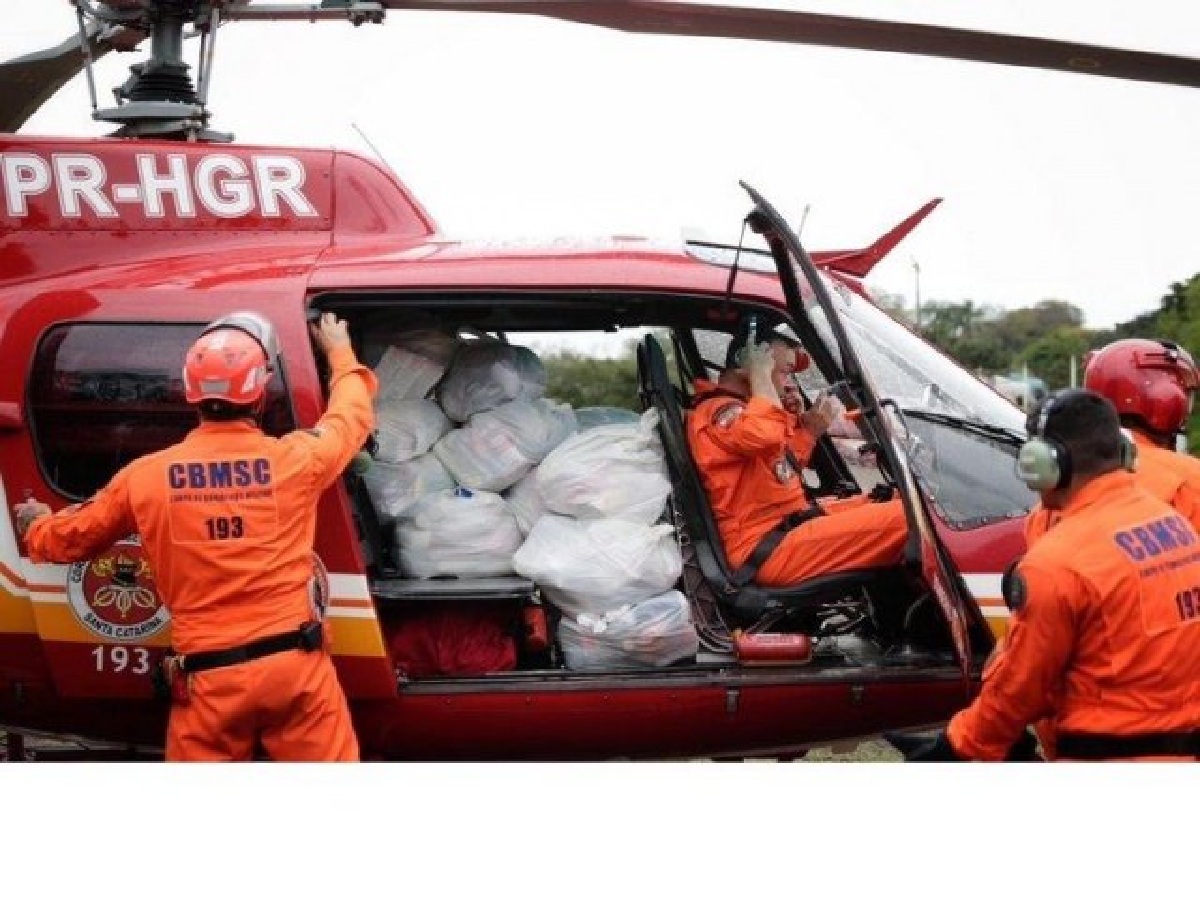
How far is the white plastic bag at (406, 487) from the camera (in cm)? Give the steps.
Edges: (371, 503), (441, 463)
Physical size: about 31.0 cm
Apparent size = sqrt((441 - 371)^2 + (503 - 463)^2) = 81 px
Focal length: about 1520 px
Distance = focal length * physical size / apparent size = 1520 * 31.0 / 81 = 581.7 cm
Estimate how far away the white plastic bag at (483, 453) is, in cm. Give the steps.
Edges: (459, 426), (506, 490)
Physical size: about 30.7 cm
Apparent size = sqrt((506 - 459)^2 + (490 - 426)^2) = 79 px
Distance = focal length * physical size / apparent size = 1520 * 30.7 / 79 = 590.7 cm
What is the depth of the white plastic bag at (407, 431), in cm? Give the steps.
Edges: (375, 428), (451, 428)
Physical size: about 29.5 cm
Apparent size = 451 - 375 = 76 px
Distance = focal length * physical size / apparent size = 1520 * 29.5 / 76 = 590.0 cm
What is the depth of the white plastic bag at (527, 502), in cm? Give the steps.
Edges: (536, 468), (522, 535)
Physical size: about 26.4 cm
Apparent size = sqrt((536 - 522)^2 + (535 - 468)^2) = 68 px
Distance = focal length * physical size / apparent size = 1520 * 26.4 / 68 = 590.1 cm
